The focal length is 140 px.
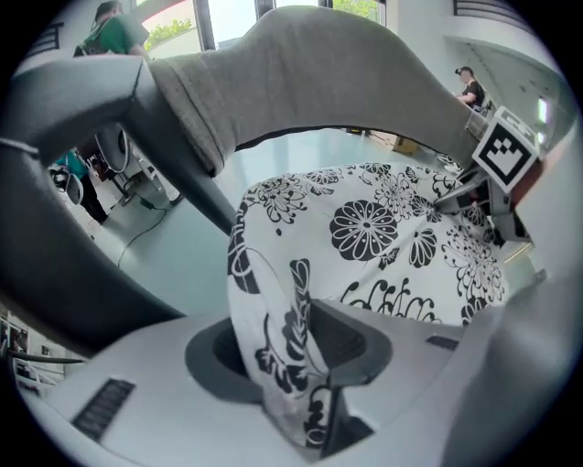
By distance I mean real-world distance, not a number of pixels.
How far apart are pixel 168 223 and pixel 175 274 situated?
0.443 m

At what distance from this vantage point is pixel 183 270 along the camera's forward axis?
1.972ft

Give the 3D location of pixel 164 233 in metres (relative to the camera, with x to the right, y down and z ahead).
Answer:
(-0.876, -0.002, 0.751)

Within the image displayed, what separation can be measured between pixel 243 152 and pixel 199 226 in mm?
1062

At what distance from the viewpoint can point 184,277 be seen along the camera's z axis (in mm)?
578

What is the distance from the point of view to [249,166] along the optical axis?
116.1 cm

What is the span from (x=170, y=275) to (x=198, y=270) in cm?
18.5

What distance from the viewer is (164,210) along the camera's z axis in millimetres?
894

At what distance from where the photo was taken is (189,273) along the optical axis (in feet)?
1.947

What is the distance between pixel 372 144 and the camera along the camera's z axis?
1.458m

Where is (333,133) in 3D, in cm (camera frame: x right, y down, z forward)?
(60.3, -143.4, 167.2)

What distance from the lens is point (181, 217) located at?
0.824 meters

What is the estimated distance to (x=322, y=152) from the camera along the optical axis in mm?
1289

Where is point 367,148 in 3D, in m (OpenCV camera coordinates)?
(0.898, -1.001, 1.359)

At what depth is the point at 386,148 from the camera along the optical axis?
1.393 meters
